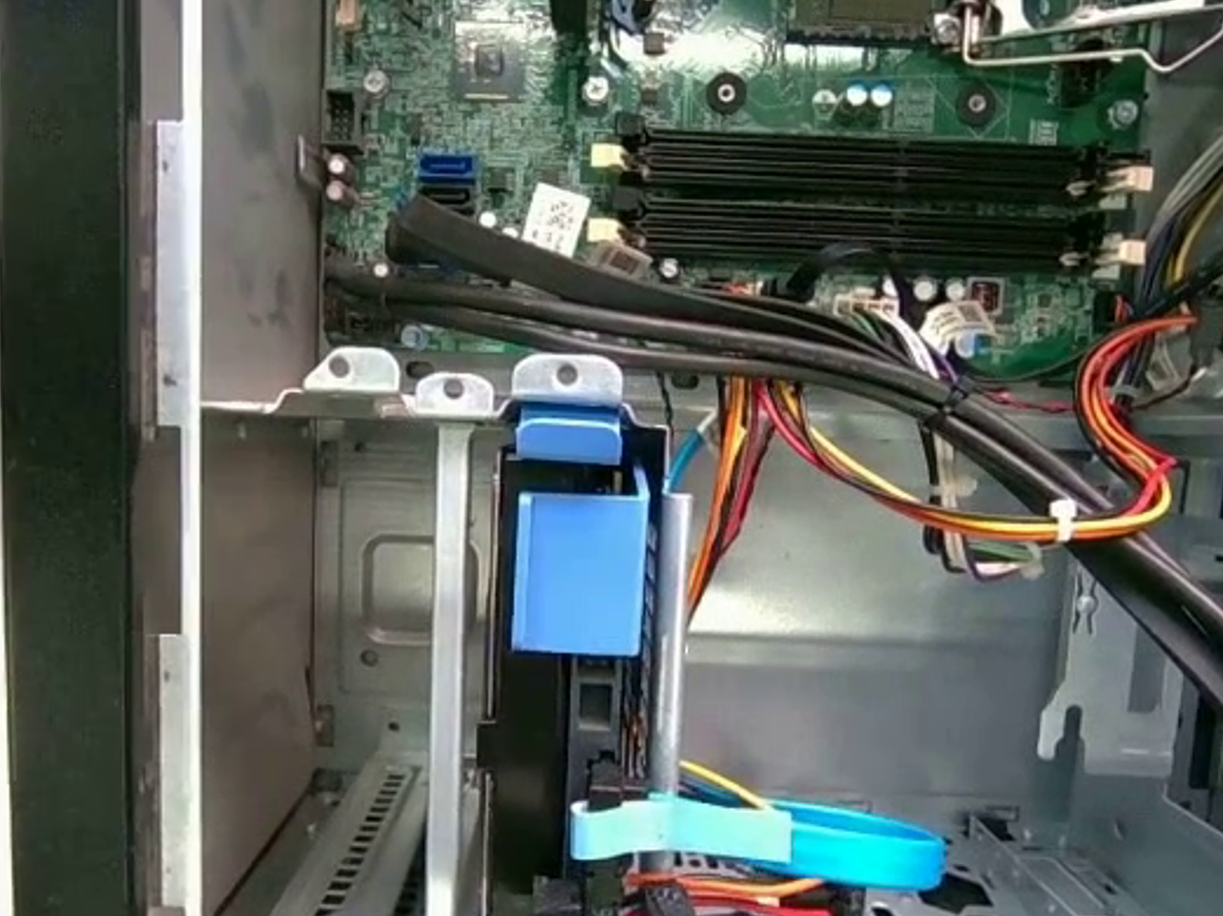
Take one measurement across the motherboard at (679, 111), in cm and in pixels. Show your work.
Physical span: about 23.6 cm
Edge pixels: (329, 50), (1122, 190)
Apparent span = sqrt((1122 - 329)^2 + (190 - 50)^2) = 805 px
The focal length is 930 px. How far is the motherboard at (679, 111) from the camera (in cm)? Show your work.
Distance from the camera = focal length * physical span / apparent span = 930 * 23.6 / 805 = 27.3 cm
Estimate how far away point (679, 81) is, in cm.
27.7
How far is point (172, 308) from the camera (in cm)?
13.9
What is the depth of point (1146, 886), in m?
0.26
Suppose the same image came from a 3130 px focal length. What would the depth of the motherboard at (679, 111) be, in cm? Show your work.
Distance from the camera = focal length * physical span / apparent span = 3130 * 23.6 / 805 = 91.8 cm
